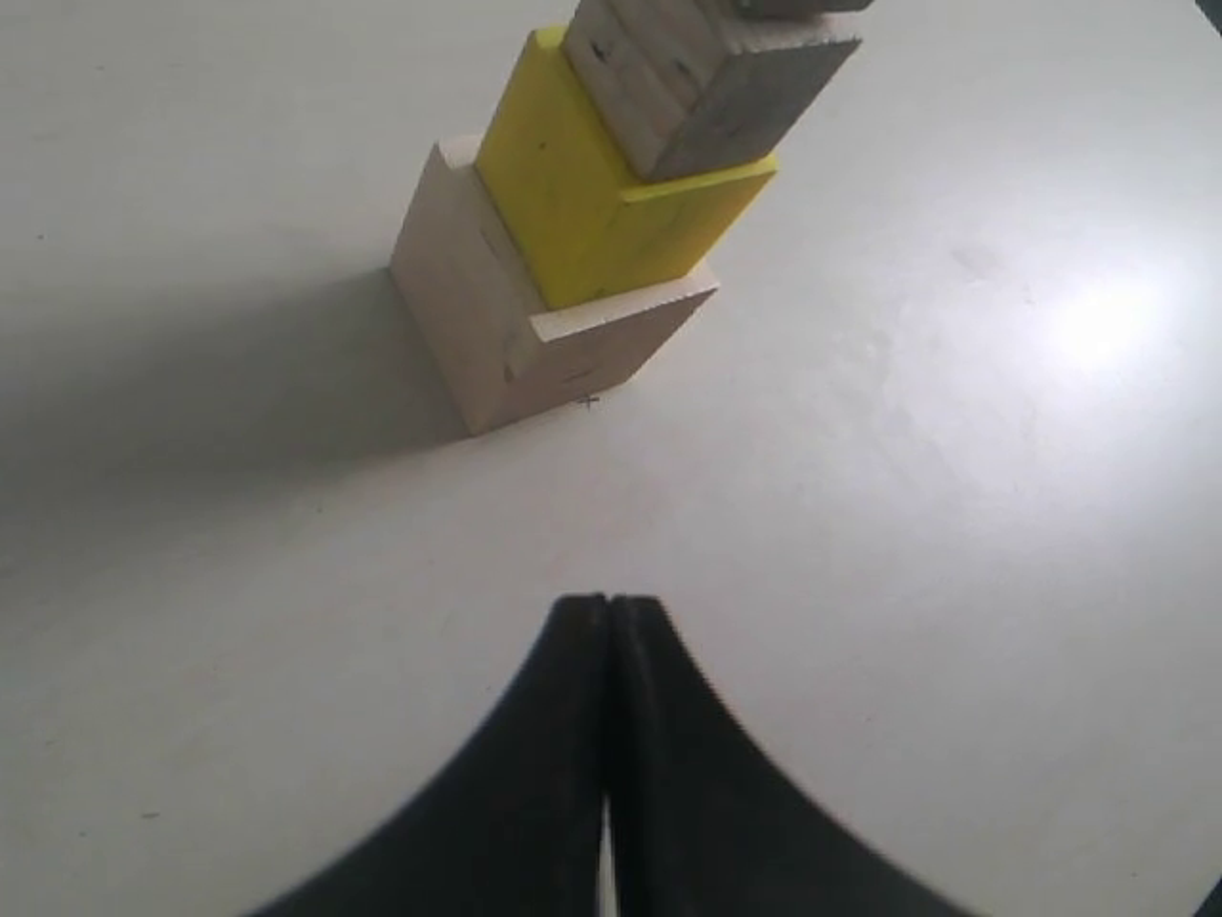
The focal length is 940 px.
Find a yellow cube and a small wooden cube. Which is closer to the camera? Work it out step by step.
Yellow cube: pixel (600, 234), depth ≈ 27.2 cm
Small wooden cube: pixel (516, 358), depth ≈ 31.5 cm
Comparison: 27.2 < 31.5
Answer: yellow cube
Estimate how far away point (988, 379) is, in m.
0.498
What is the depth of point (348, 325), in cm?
36.2
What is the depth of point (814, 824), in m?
0.071
